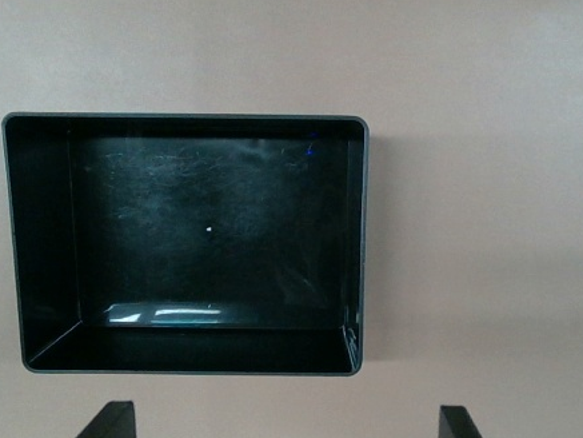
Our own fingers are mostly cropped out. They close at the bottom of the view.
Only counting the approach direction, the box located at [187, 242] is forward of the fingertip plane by 40 cm.
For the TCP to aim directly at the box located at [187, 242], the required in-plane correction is 14 cm left and 0 cm up.
